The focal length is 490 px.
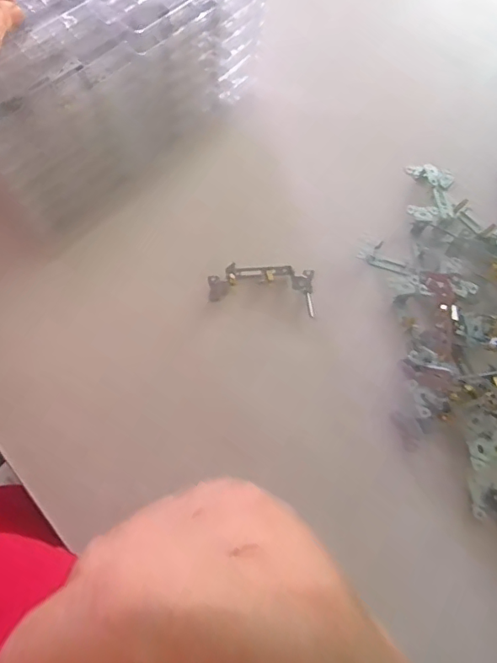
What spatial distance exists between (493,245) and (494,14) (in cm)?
40.9

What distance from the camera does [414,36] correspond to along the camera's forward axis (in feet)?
2.184

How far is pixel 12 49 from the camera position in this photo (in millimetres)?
342

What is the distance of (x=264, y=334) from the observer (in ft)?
1.681

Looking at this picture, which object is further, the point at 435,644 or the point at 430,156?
the point at 430,156

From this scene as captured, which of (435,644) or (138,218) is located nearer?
(435,644)

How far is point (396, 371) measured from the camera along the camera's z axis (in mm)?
494

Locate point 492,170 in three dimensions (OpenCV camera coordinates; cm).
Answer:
(28.8, -19.5, 58.6)

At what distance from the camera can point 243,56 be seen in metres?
0.528

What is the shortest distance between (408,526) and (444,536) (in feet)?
0.099

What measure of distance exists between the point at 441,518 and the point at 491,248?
0.280 metres

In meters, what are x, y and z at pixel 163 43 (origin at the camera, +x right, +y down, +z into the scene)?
(-0.078, -0.267, 0.412)

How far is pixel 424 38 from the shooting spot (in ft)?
2.187

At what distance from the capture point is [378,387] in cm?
49.0

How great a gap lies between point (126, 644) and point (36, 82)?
0.400 meters

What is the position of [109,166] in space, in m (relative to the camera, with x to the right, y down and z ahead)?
(-0.145, -0.172, 0.478)

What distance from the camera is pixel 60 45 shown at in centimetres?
35.7

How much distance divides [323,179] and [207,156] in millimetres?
143

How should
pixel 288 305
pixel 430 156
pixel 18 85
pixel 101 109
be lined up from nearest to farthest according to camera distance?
pixel 18 85 → pixel 101 109 → pixel 288 305 → pixel 430 156

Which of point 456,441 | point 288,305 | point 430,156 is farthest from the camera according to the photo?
point 430,156

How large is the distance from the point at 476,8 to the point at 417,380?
23.29 inches

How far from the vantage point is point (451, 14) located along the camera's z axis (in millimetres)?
683

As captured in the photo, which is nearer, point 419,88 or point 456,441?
point 456,441
